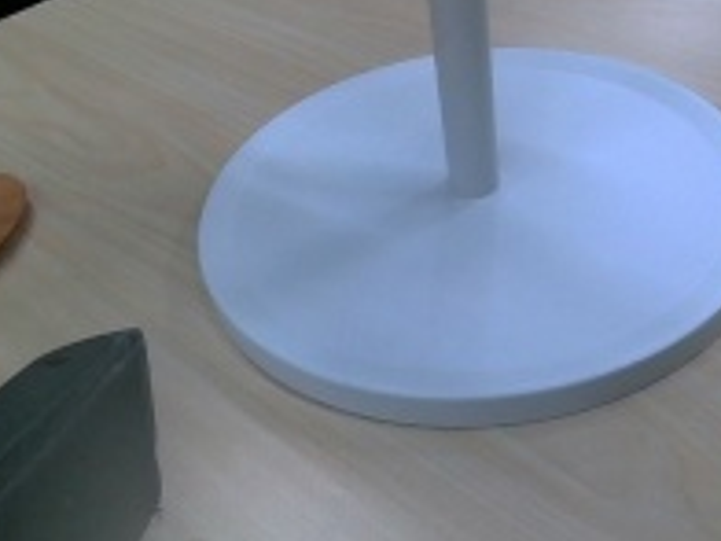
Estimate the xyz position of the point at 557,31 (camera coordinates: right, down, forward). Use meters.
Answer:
(0.101, -0.122, 0.406)

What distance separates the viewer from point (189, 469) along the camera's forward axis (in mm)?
237

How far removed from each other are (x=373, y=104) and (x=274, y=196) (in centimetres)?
7.1

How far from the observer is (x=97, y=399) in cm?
8.1

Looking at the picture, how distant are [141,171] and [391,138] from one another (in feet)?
0.38

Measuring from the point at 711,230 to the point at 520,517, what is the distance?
0.397 ft

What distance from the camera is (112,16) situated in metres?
0.51

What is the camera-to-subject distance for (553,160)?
11.94 inches

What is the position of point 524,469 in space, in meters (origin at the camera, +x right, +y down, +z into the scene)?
(0.045, 0.055, 0.215)

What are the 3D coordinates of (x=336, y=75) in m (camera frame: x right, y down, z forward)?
(-0.011, -0.097, 0.408)

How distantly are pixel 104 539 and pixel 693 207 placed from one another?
0.24m

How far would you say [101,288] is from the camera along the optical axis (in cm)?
30.9

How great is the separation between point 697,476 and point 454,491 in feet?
0.21

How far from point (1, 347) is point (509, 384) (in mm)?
182

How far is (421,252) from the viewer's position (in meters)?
0.28

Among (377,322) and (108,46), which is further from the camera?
(108,46)

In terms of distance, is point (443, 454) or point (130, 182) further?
point (130, 182)

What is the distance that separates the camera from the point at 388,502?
216 mm

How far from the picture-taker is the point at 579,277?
0.829 feet

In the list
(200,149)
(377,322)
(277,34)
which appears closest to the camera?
(377,322)

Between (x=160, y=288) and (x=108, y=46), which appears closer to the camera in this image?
(x=160, y=288)

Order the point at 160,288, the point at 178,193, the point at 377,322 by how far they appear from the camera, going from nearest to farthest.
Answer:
the point at 377,322 < the point at 160,288 < the point at 178,193

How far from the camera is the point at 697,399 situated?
222 mm
